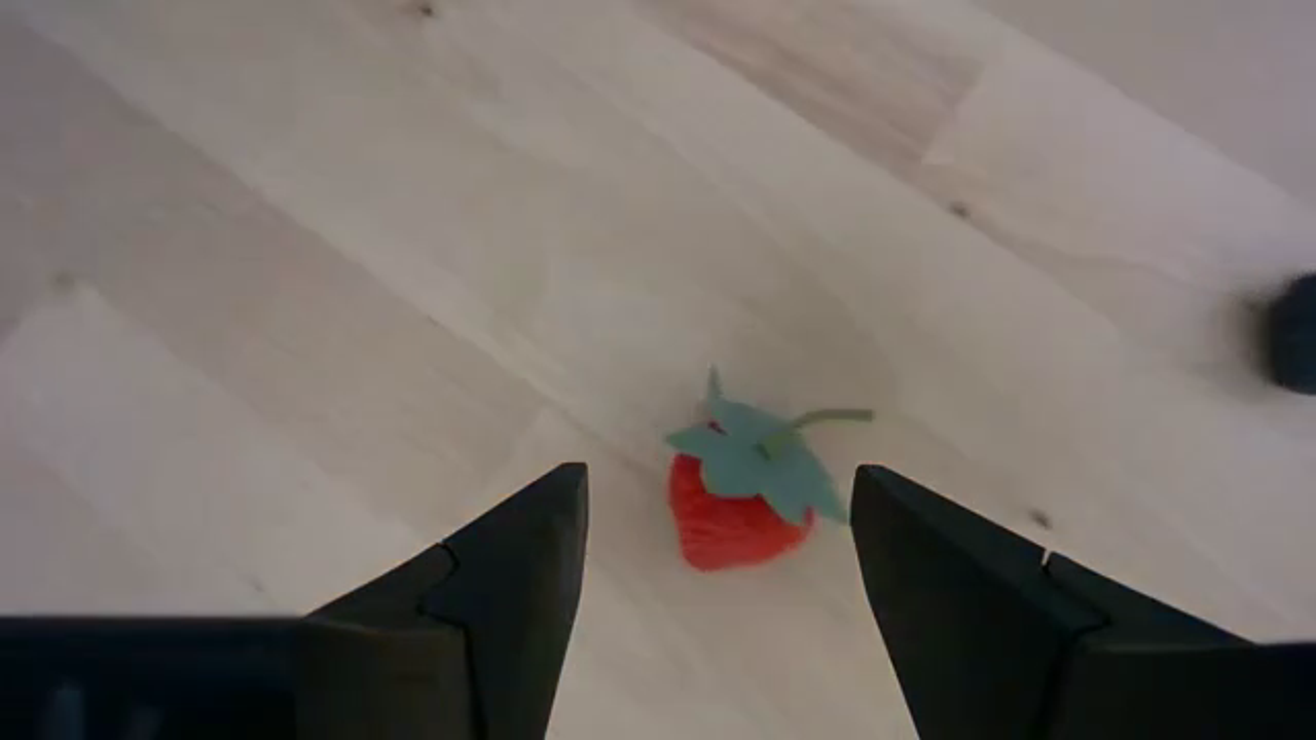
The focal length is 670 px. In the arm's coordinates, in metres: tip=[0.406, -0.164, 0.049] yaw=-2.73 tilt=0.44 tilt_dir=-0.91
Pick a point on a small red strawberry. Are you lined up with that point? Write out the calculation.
Small red strawberry: at (751, 484)
Going straight down, the gripper lands at: (730, 477)
Gap right in the image ≈ 0.005 m
Gap up in the image ≈ -0.001 m
Image right, in the arm's axes = (cos(yaw), sin(yaw)) = (cos(-2.73), sin(-2.73)) = (-0.916, -0.400)
Image up, in the arm's axes = (-sin(yaw), cos(yaw)) = (0.400, -0.916)
Move = gap right × image right + gap up × image up = 0.005 × (-0.916, -0.400) + (-0.001) × (0.400, -0.916) = (-0.005, -0.001) m
New position = tip + move = (0.406, -0.164) + (-0.005, -0.001) = (0.401, -0.165) m
Length of the move = √((-0.005)² + (-0.001)²) = 0.005 m
Lined up (within 0.02 m)? 0.005 < 0.02, so yes
